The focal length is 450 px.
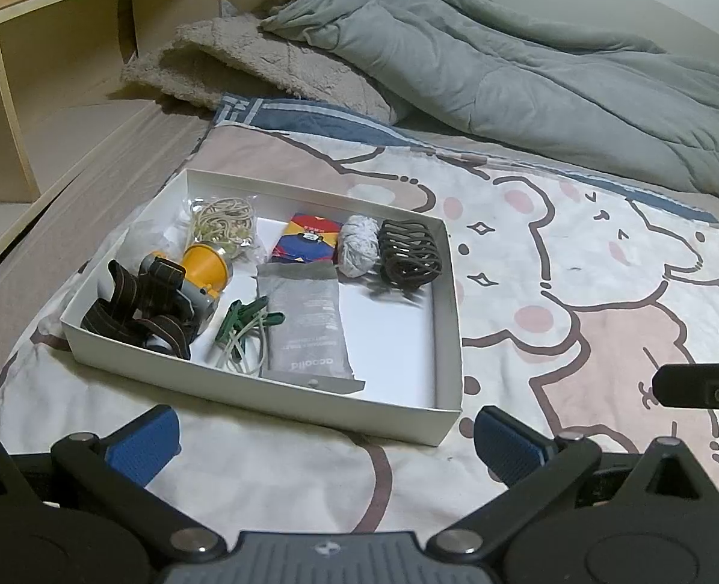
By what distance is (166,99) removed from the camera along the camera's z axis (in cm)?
76.0

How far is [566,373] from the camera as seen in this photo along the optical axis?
1.338 ft

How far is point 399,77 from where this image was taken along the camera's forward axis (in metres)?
0.753

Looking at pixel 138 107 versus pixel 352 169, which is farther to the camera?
pixel 138 107

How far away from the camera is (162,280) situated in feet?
1.076

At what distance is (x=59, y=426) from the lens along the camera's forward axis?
275mm

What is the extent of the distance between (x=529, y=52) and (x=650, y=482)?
40.61 inches

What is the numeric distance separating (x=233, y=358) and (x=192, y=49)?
64.6 cm

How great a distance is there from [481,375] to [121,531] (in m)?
0.375

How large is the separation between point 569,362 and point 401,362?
17.7 centimetres

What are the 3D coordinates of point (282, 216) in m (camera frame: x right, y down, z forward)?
(-0.091, -0.091, 0.526)

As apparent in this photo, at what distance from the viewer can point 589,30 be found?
95.3 centimetres

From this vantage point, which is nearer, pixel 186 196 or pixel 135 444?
pixel 135 444

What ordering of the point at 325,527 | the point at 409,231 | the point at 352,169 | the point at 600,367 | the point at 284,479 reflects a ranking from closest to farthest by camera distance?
the point at 325,527, the point at 284,479, the point at 600,367, the point at 409,231, the point at 352,169

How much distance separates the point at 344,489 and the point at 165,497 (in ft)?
0.409

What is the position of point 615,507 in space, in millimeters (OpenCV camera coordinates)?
(45, 37, 63)

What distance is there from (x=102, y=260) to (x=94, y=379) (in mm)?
107

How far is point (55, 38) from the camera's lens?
0.663 metres

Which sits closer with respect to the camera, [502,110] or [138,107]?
[138,107]

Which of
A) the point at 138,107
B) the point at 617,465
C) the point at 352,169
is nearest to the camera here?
the point at 617,465

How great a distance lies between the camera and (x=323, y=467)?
1.011 ft

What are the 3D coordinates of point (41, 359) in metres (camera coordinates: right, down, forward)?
(-0.264, 0.055, 0.304)

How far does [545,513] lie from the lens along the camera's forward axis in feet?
0.227
